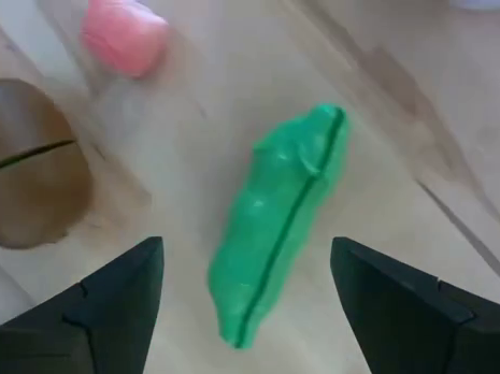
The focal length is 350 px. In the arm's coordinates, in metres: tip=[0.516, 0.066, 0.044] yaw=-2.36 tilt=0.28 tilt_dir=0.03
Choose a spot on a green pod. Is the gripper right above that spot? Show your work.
Green pod: at (279, 239)
Spot straight below the gripper: (264, 237)
Gap right in the image ≈ 0.006 m
Gap up in the image ≈ 0.000 m
Image right, in the arm's axes = (cos(yaw), sin(yaw)) = (cos(-2.36), sin(-2.36)) = (-0.710, -0.704)
Image up, in the arm's axes = (-sin(yaw), cos(yaw)) = (0.704, -0.710)
Move = gap right × image right + gap up × image up = 0.006 × (-0.710, -0.704) + 0.000 × (0.704, -0.710) = (-0.004, -0.004) m
New position = tip + move = (0.516, 0.066) + (-0.004, -0.004) = (0.512, 0.062) m
Length of the move = √((-0.004)² + (-0.004)²) = 0.006 m
Lined up (within 0.02 m)? 0.006 < 0.02, so yes
